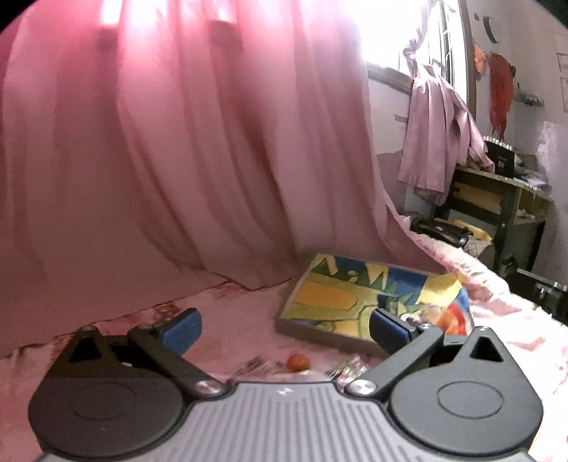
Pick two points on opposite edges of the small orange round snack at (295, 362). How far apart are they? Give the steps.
Actual span ≈ 3.3 cm
Endpoints: (285, 365), (309, 359)
Apparent span = sqrt((309 - 285)^2 + (365 - 359)^2) = 25 px
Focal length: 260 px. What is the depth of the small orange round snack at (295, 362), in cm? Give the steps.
Depth = focal length * actual span / apparent span = 260 * 3.3 / 25 = 34.3 cm
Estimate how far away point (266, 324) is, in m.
0.432
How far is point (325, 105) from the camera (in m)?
0.542
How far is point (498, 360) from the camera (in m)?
0.061
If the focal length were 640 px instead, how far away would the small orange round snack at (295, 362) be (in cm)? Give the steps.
Depth = focal length * actual span / apparent span = 640 * 3.3 / 25 = 84.5 cm
